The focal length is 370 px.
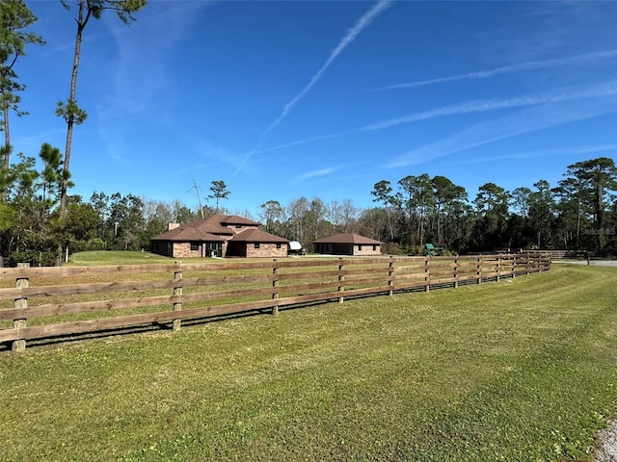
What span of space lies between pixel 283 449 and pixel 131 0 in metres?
17.1

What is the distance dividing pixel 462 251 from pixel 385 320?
5370cm

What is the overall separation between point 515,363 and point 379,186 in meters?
63.9

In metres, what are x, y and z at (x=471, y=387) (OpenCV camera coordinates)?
(1.88, 1.80, 4.23)

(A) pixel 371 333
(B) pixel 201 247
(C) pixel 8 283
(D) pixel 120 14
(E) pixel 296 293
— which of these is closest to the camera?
(A) pixel 371 333

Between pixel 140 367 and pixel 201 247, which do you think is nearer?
pixel 140 367

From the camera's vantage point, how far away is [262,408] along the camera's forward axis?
361cm

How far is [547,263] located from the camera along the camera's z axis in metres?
20.3

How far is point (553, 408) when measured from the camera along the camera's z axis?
376 centimetres

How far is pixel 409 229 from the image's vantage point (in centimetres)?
6600

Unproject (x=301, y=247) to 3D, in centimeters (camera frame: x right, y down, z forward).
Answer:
(-102, 237, 5178)

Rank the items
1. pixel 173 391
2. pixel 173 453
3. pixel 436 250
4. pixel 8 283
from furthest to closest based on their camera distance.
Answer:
pixel 436 250
pixel 8 283
pixel 173 391
pixel 173 453

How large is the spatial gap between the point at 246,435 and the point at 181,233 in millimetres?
37939

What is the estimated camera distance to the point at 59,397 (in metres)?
3.72

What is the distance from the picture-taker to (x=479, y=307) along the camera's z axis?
373 inches

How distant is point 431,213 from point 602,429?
209 ft

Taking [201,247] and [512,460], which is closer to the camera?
[512,460]

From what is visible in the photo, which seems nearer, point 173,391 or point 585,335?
point 173,391

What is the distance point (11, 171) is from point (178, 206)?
66.3 metres

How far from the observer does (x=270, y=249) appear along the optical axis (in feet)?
138

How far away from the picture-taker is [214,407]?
3611mm

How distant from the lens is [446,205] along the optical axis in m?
63.5

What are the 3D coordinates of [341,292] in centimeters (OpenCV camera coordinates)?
(80, 148, 891)
